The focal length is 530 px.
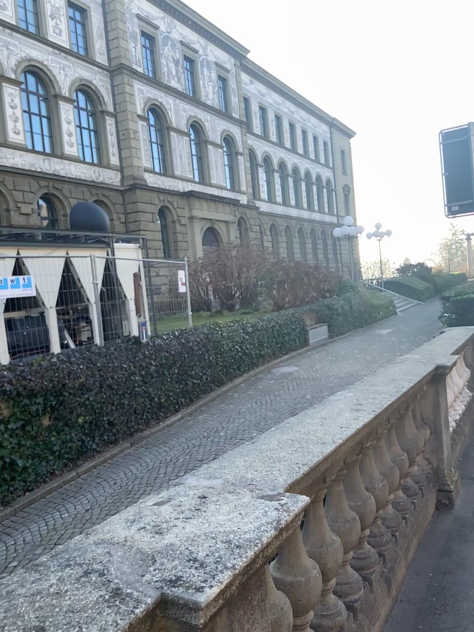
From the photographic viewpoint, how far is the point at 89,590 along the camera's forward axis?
96 cm

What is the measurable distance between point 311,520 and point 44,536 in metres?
1.14

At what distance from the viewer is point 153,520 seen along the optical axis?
1235mm

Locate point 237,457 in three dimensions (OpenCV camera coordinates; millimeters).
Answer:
(3, 470, 1684)

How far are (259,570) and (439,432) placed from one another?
9.62ft

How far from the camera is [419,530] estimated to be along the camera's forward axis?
3273mm

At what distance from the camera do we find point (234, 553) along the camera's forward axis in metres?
1.08

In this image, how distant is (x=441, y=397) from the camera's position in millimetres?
3910

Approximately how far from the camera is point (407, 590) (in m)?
2.80

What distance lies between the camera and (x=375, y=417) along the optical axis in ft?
7.30

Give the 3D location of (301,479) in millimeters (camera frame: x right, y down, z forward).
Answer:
(217, 566, 1761)

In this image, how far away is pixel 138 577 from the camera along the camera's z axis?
3.29ft

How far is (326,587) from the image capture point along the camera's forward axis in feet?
6.88

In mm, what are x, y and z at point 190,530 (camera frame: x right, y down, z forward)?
(-102, 492, 1174)
